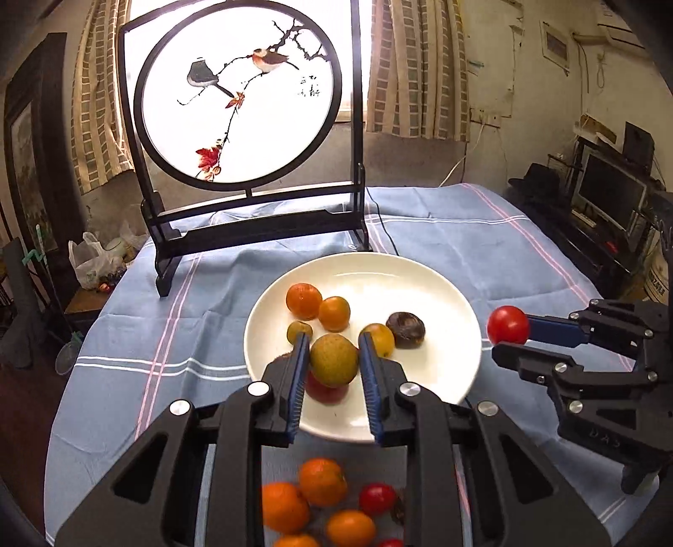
farther item, the tomato seen at 508,325 vs the white plate seen at 442,290: The white plate
spatial distance the yellow-green fruit seen at 333,360 to the black-framed round bird screen seen at 240,93: 347 mm
the black-framed round bird screen seen at 240,93 z distance from camera: 269 mm
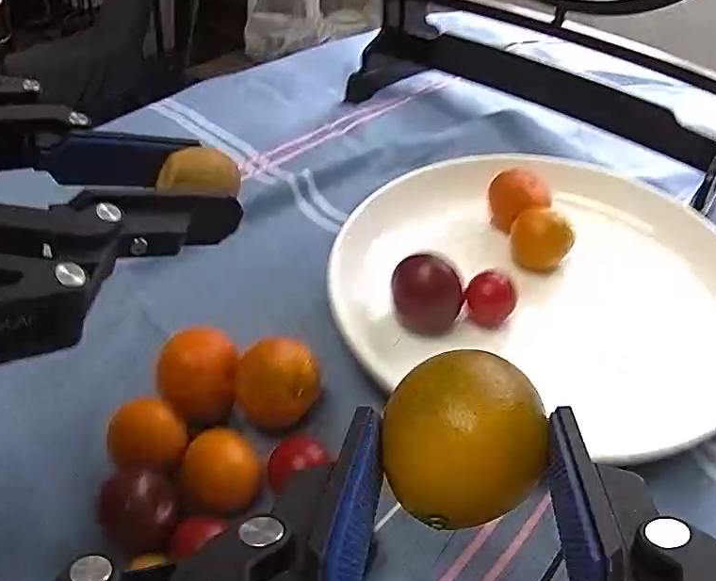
farther item, the larger yellow-orange fruit seen at 464,437 vs the spot at 603,428: The spot at 603,428
spatial distance the larger yellow-orange fruit seen at 464,437 to the spot at 605,501: 34 mm
the spot at 605,501 z distance from camera: 81 mm
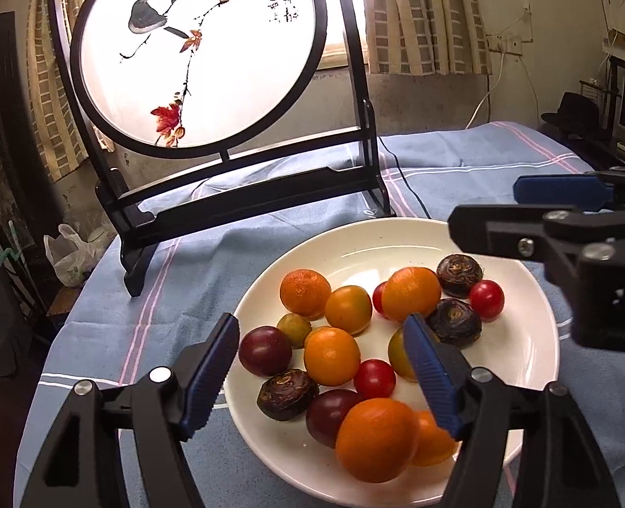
farther item, the white plate seen at 524,358 vs the black-framed round bird screen seen at 198,42: The black-framed round bird screen
spatial distance the white plate seen at 524,358 to the black-framed round bird screen seen at 198,42: 412 mm
the spot at 513,146 z distance from camera: 434 mm
